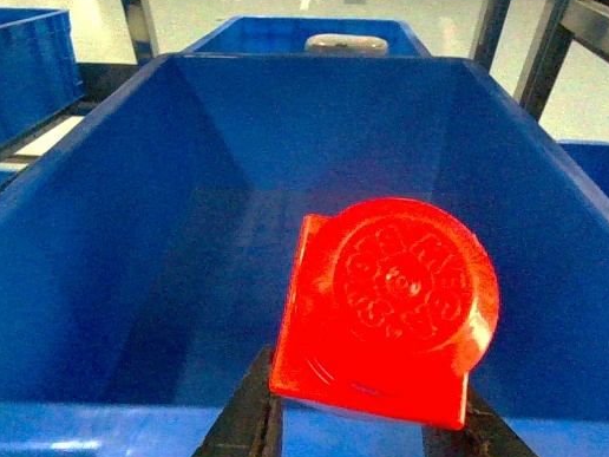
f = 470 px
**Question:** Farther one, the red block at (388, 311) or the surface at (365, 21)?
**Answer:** The surface at (365, 21)

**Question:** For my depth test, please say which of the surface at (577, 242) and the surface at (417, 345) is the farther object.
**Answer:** The surface at (577, 242)

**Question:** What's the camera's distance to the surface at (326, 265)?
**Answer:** 7.5 cm

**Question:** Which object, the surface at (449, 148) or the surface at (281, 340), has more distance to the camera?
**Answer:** The surface at (449, 148)

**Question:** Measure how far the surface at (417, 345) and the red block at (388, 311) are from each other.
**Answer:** 0.7 cm

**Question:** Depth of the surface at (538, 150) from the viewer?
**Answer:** 33.6 cm

